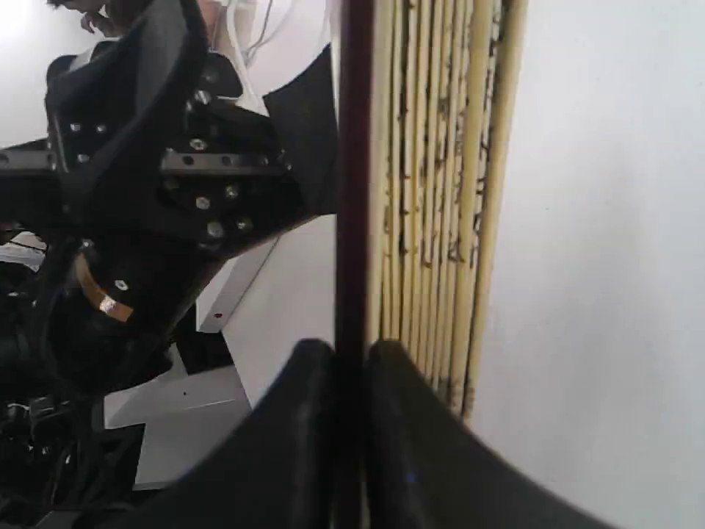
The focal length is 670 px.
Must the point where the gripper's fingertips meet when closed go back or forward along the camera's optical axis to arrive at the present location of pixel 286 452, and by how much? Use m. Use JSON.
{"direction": "back", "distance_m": 0.044}

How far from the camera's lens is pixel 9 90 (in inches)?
132.58

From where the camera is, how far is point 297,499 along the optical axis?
0.219 feet

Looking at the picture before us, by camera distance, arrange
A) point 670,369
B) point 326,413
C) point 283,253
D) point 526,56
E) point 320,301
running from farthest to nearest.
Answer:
point 283,253 → point 320,301 → point 526,56 → point 670,369 → point 326,413

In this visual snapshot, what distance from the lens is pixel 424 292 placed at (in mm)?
124

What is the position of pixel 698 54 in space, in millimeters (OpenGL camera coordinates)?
(130, 79, -249)

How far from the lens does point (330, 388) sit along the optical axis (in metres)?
0.099

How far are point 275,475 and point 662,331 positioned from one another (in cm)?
21.7

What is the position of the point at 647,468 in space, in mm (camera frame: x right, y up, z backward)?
(108, -74, -251)

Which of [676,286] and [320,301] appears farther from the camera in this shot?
[320,301]

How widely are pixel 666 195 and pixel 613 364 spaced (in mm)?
70

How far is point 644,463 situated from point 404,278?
0.179 metres

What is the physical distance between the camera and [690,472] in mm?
234

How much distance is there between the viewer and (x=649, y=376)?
254 mm

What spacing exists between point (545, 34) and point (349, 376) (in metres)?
0.284

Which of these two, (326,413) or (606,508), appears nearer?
(326,413)

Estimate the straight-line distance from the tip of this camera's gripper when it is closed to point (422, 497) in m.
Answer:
0.055

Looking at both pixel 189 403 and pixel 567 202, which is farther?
pixel 189 403

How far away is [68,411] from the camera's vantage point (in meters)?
1.348

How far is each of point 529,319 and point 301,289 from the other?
34.3 cm

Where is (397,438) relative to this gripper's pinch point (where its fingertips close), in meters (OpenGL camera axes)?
(0.006, 0.002, 0.040)

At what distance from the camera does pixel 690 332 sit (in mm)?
240

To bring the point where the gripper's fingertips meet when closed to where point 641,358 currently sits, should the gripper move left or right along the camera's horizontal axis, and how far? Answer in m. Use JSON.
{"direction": "right", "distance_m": 0.111}

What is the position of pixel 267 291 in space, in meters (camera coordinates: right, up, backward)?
(-0.095, -0.030, -0.743)

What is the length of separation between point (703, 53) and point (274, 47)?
67.5 centimetres

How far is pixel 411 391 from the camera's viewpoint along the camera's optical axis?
0.095 metres

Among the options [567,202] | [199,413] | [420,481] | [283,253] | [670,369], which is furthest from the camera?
[199,413]
